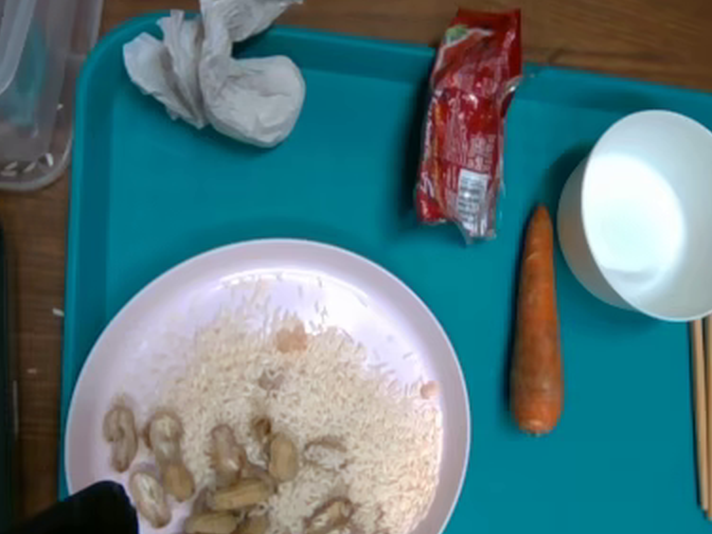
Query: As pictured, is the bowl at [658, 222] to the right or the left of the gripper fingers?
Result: Right.
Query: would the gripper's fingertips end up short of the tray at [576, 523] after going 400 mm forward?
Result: No.
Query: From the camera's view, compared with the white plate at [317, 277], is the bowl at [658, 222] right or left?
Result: Right.
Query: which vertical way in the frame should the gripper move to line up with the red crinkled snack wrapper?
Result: Up.
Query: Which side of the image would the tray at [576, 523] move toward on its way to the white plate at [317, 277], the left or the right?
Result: Left.
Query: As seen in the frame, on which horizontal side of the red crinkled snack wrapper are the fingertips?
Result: Left.
